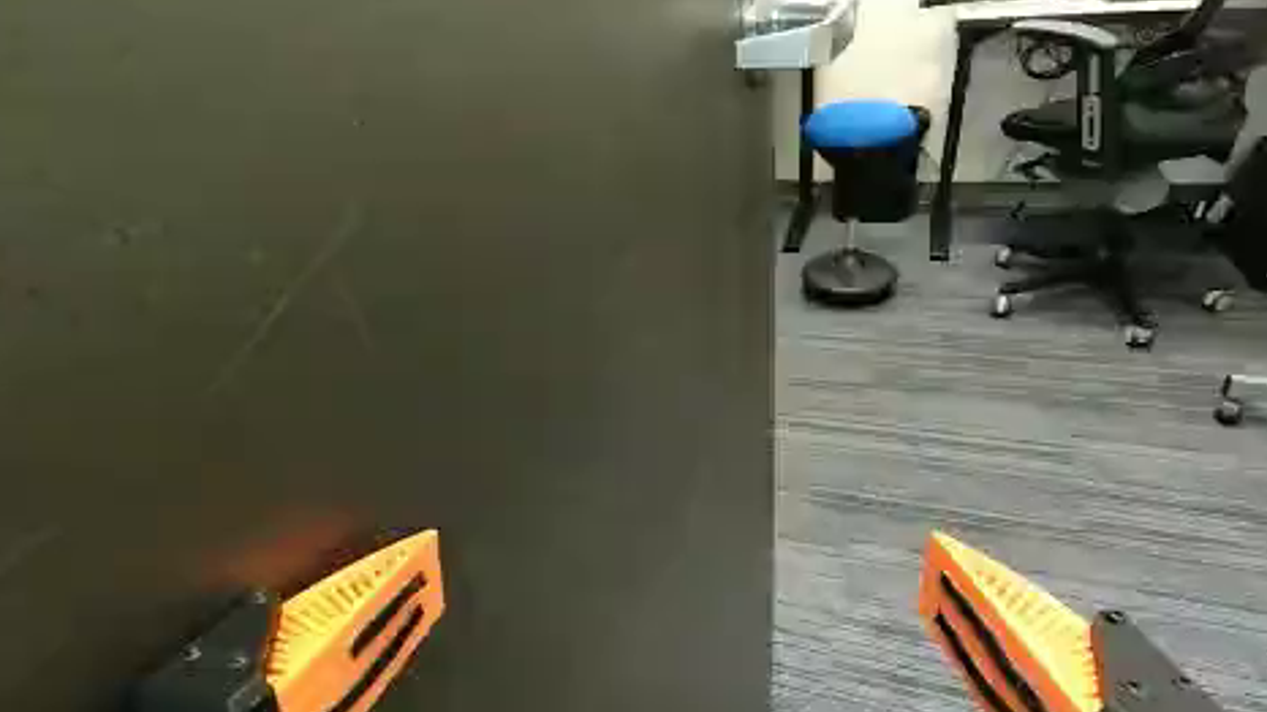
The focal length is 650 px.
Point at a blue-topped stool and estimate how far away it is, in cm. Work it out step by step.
Position in the image: (868, 142)
Edges: (865, 101), (865, 305)
Size in the image = 305 - 101 = 204 px
True size ≈ 61.1 cm
Depth = focal length · true size / size in the image = 650 · 61.1 / 204 = 194.7 cm
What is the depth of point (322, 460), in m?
0.17
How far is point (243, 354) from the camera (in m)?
0.15
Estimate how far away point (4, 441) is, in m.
0.11
